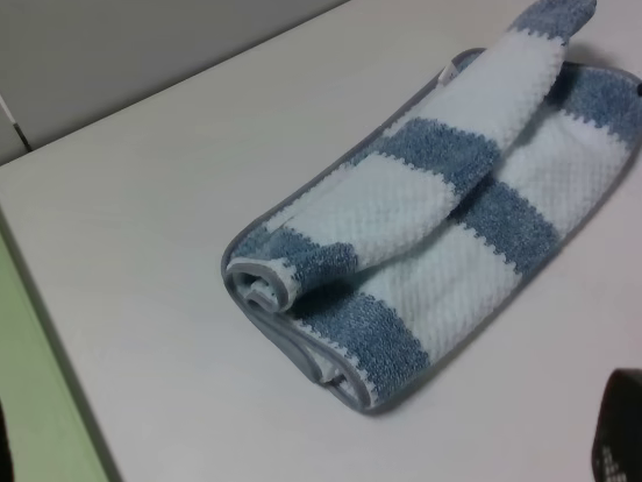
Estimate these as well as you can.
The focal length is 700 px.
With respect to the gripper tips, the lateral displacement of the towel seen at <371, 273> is 5.9 cm to the right.
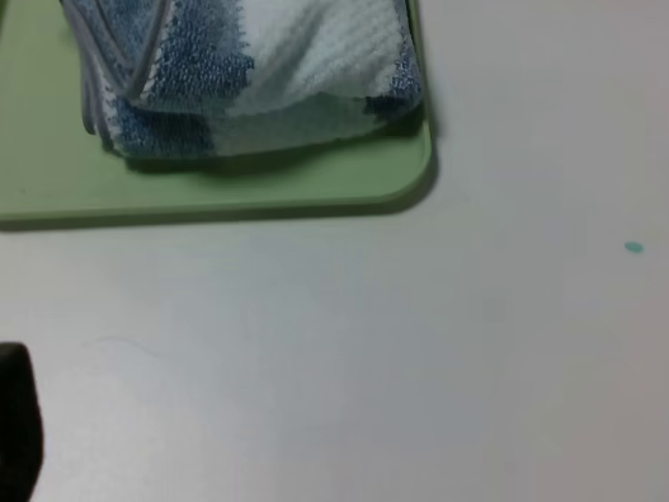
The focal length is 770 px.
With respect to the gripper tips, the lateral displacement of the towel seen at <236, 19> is 4.6 cm to the left.
